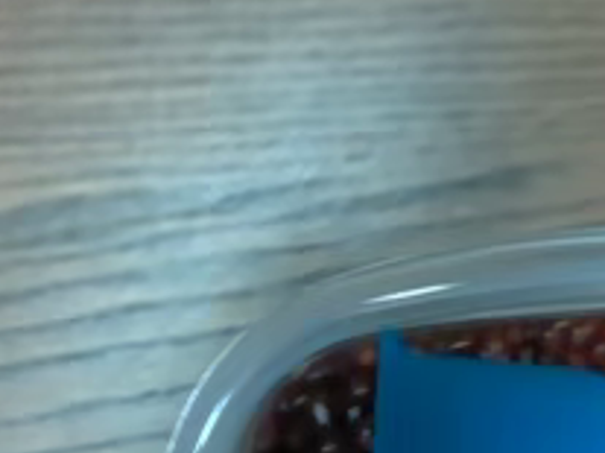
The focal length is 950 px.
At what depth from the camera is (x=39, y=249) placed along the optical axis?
0.227 meters

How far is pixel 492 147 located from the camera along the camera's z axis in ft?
0.751

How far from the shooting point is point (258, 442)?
18.2 centimetres

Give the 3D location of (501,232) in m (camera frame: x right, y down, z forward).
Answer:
(0.049, 0.001, 0.227)

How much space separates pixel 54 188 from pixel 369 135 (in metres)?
0.075

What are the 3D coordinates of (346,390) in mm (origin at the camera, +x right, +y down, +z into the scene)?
(9, 32, 184)

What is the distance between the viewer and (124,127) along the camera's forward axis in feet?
0.751

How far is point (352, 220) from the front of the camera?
22.7cm

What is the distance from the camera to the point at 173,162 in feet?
0.750

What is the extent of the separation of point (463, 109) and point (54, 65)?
0.319ft

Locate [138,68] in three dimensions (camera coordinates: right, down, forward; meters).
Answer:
(-0.038, -0.037, 0.230)

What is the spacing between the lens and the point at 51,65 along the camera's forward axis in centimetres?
23.0

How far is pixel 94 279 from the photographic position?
0.226 meters

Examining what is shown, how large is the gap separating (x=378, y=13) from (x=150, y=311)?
90 millimetres

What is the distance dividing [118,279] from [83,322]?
0.013 metres

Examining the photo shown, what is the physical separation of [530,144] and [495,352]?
0.060 metres

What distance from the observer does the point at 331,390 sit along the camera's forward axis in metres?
0.183

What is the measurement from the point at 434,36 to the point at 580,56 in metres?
0.037
